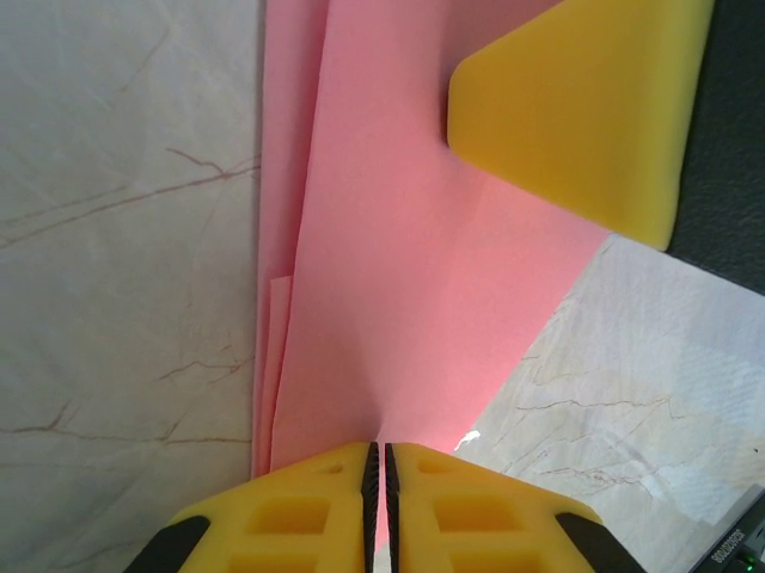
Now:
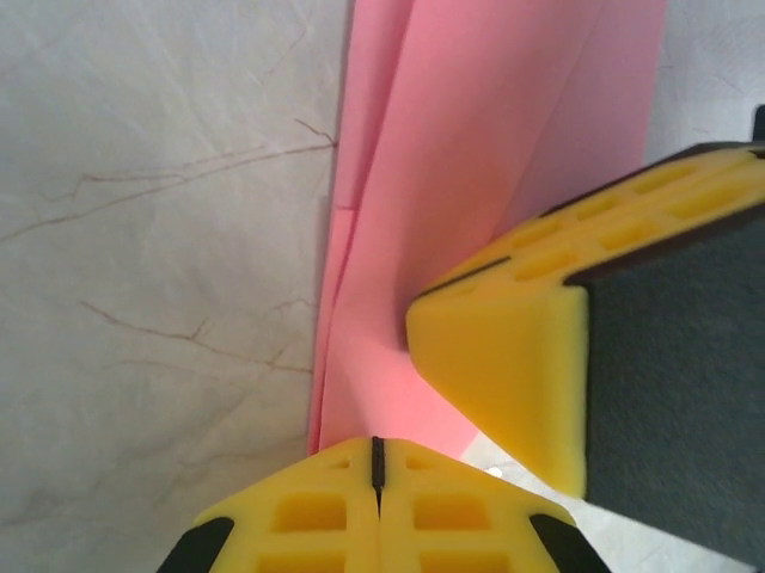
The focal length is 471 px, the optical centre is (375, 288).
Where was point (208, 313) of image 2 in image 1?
[69, 396]
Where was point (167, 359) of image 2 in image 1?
[18, 457]
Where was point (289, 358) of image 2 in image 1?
[188, 430]
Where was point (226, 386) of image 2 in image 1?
[106, 473]
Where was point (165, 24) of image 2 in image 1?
out of view
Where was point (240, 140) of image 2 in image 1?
[88, 182]
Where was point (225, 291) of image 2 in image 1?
[90, 368]
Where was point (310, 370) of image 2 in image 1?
[216, 438]
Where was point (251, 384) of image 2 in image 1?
[140, 466]
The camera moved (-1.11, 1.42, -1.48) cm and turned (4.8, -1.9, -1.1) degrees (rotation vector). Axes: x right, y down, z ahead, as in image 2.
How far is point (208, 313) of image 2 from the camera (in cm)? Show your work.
Match in image 1: (69, 396)
Lens distortion: small
Without the rotation = (69, 396) rotated by (-4.8, 1.9, 1.1) degrees = (82, 430)
Shift in x = 82 - 208 = -126 px
Pixels from centre = 82 - 375 = -293 px
Depth = (focal length * move right - pixels from centre * move ahead) / shift = (471 * (-1.11) - (-293) * (-1.48)) / (-126) = (-522.81 - 433.64) / (-126) = -956.45 / (-126) = 7.6 cm
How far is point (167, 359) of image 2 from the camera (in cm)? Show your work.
Match in image 1: (18, 457)
Lens distortion: small
Without the rotation = (18, 457) rotated by (-4.8, 1.9, 1.1) degrees = (27, 491)
Shift in x = 27 - 167 = -140 px
Pixels from centre = 27 - 375 = -348 px
Depth = (focal length * move right - pixels from centre * move ahead) / shift = (471 * (-1.11) - (-348) * (-1.48)) / (-140) = (-522.81 - 515.04) / (-140) = -1037.85 / (-140) = 7.4 cm
